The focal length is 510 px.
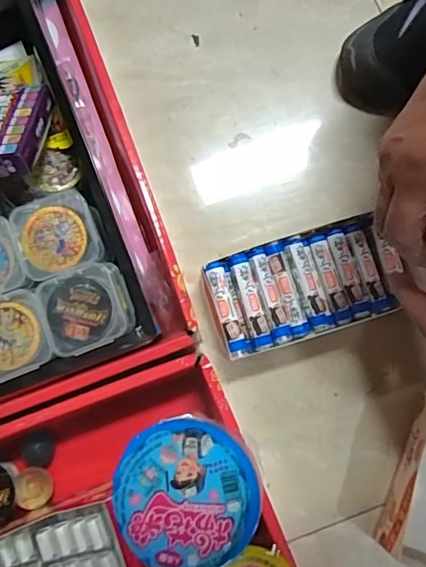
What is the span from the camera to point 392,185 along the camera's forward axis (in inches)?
12.10

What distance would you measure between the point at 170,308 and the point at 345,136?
24.7 cm

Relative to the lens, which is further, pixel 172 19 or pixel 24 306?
pixel 172 19

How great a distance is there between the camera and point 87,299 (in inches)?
13.67

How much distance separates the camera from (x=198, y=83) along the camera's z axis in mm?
489

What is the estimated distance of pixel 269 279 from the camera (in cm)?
41.7

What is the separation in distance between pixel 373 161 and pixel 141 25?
0.869 ft

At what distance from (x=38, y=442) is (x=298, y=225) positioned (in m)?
0.286

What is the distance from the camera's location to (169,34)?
495 mm

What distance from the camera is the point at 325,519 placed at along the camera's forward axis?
439 millimetres

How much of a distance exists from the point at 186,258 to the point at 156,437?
18.3 cm

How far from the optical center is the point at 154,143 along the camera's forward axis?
47.8cm

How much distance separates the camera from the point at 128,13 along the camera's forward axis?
1.646 feet

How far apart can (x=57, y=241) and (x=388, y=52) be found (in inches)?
13.02

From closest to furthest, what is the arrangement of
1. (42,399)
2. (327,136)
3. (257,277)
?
(42,399), (257,277), (327,136)

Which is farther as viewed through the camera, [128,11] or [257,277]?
[128,11]

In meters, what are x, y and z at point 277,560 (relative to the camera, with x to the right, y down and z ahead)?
(0.039, 0.174, 0.329)

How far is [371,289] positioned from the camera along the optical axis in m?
0.433

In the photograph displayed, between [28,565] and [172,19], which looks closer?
[28,565]

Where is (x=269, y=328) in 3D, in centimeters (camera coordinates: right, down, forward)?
(4.4, 3.6, 41.3)

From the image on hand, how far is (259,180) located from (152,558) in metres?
0.323

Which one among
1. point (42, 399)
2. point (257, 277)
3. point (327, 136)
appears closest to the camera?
point (42, 399)

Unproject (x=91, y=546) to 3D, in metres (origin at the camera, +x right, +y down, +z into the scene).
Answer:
(-0.078, 0.167, 0.328)
